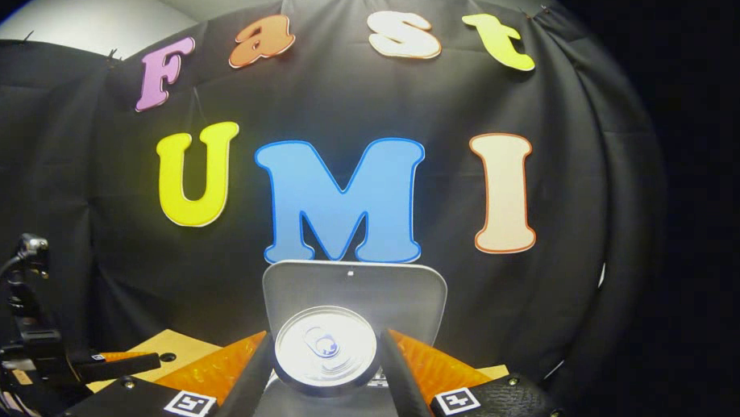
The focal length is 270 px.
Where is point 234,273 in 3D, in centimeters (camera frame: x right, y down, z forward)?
(-30.6, 16.8, 51.7)

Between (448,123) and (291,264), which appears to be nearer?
(291,264)

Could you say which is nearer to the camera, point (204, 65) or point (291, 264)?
point (291, 264)

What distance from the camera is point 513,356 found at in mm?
549

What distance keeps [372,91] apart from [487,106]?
0.28 metres

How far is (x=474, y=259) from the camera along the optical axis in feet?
1.76

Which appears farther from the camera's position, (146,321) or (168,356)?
(146,321)

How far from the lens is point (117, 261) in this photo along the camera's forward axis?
49.9cm

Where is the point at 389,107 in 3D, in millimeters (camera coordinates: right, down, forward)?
(50, -249, 528)

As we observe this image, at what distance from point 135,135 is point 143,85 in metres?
0.22

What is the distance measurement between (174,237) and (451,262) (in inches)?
26.31

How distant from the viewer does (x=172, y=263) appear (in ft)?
1.68

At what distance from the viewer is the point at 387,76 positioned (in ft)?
1.74

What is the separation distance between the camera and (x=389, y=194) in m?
0.52

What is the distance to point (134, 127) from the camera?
497 mm

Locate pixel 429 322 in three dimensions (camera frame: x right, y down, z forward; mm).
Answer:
(65, 129, 237)

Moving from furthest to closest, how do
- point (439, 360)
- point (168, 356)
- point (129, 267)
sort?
point (129, 267) > point (168, 356) > point (439, 360)

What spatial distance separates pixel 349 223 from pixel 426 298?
29.9 cm

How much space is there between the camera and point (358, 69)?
0.53 m

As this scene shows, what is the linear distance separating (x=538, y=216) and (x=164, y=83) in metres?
1.11

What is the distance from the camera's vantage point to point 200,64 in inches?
20.32

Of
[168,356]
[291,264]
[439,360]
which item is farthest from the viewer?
[168,356]

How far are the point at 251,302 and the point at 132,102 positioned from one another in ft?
2.68
